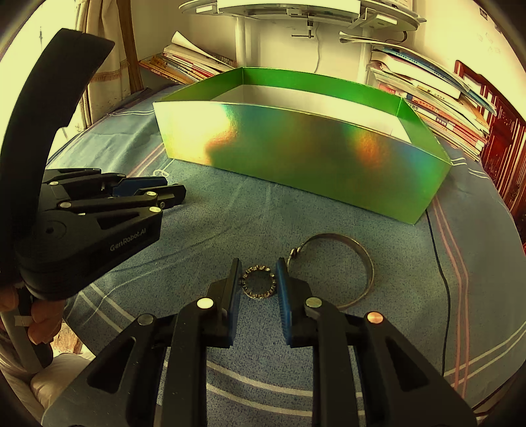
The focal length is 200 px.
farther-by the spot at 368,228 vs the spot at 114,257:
7.6 centimetres
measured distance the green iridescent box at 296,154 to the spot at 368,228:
8.5 centimetres
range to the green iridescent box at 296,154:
15.3 centimetres
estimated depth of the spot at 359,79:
40.5 centimetres
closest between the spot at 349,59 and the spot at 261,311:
the spot at 261,311
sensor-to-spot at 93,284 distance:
11.5 centimetres
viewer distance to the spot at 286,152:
15.4 centimetres
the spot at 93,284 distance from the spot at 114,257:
8.7 centimetres
